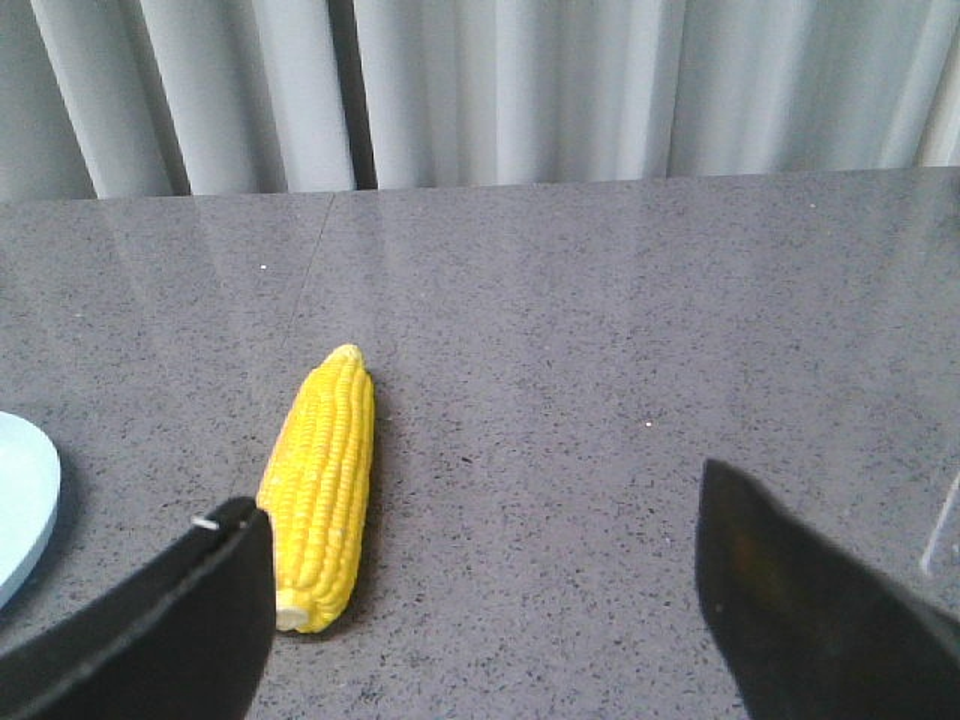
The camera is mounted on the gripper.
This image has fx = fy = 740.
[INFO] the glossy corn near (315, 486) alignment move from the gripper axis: Left by 3.0 inches, down by 4.1 inches.
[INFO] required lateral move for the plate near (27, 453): Left.
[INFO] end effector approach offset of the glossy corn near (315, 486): 7.4 inches.
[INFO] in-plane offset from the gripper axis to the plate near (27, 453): Left by 9.6 inches, down by 4.9 inches.
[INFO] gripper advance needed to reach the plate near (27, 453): 9.9 inches.
